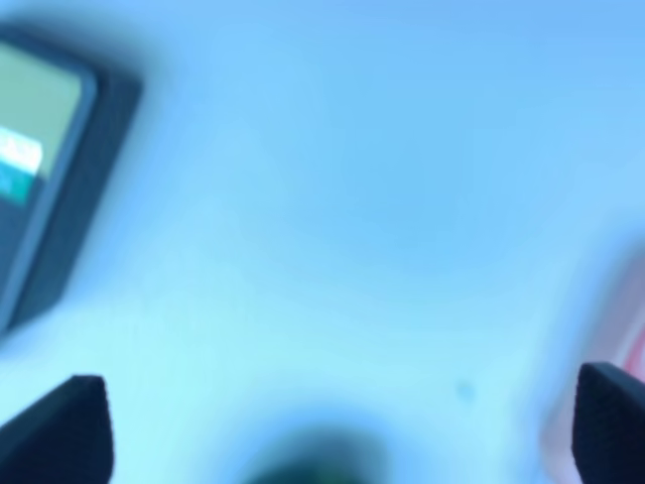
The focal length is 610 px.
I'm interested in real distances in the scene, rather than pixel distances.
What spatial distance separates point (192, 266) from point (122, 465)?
3.42 inches

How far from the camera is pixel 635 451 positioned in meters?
0.098

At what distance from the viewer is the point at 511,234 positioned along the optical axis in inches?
8.49

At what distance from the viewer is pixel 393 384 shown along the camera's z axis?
9.00 inches

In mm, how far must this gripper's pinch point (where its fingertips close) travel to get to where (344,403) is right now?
116

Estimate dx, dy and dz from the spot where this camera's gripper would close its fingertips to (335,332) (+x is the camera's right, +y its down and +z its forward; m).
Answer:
(0.001, 0.002, 0.107)

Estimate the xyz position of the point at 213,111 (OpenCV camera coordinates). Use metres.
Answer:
(-0.039, -0.048, 0.217)

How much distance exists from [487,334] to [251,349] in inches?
3.45

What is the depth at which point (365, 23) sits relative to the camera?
0.686 ft

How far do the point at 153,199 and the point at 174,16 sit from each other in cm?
6.4

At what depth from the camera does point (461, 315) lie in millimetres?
221

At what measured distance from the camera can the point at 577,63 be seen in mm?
205

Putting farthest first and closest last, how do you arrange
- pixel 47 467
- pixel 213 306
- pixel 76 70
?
pixel 213 306, pixel 76 70, pixel 47 467

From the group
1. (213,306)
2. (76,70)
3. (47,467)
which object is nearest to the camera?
(47,467)

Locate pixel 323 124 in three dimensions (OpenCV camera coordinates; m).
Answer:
(0.001, -0.043, 0.215)

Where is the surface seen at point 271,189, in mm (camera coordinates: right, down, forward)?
(-18, -21, 220)

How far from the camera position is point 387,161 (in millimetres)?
215

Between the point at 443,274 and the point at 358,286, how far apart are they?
0.031 metres

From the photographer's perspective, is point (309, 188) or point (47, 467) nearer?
point (47, 467)

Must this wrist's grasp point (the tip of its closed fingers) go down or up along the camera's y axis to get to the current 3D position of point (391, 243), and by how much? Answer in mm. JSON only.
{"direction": "up", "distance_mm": 32}

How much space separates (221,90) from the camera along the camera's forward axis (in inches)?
8.49

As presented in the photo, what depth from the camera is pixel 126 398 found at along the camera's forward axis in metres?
0.239

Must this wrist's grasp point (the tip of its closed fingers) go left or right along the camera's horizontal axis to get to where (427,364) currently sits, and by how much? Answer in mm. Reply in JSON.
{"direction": "right", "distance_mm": 35}

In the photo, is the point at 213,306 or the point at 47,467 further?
the point at 213,306

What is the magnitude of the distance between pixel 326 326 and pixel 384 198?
52mm

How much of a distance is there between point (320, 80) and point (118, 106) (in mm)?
70
